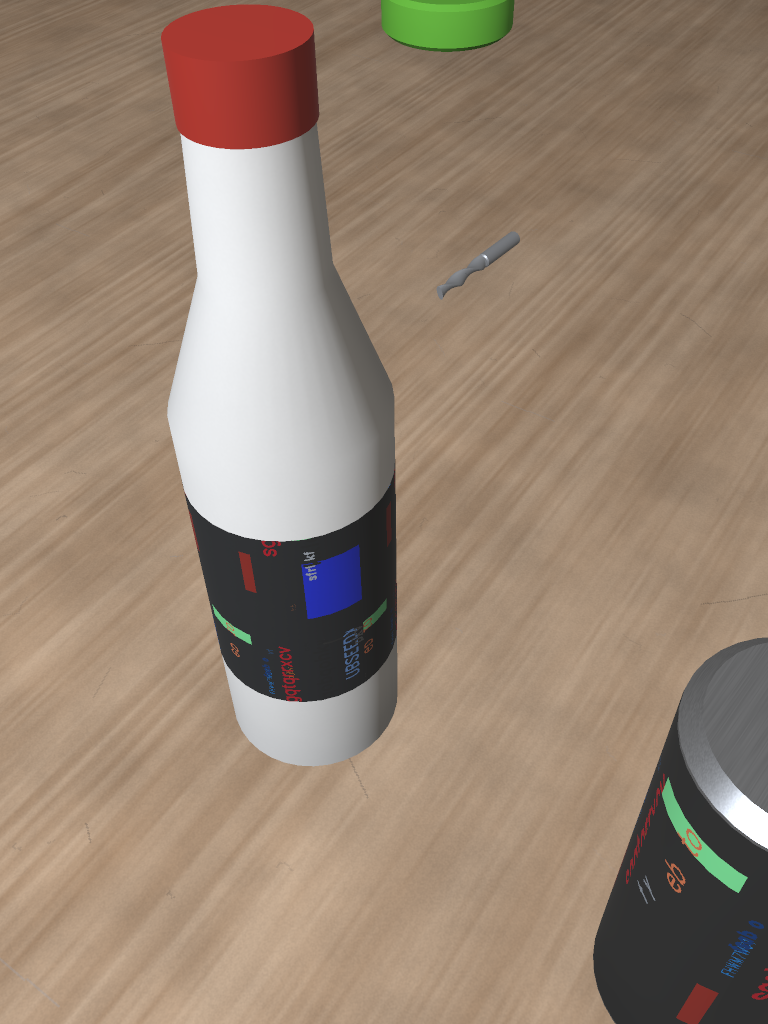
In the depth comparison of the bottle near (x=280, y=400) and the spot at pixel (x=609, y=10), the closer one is the bottle near (x=280, y=400).
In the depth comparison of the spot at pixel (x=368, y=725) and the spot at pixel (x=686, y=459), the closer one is the spot at pixel (x=368, y=725).
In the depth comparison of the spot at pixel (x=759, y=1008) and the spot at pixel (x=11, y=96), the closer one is the spot at pixel (x=759, y=1008).
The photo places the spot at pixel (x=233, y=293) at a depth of 218 millimeters.
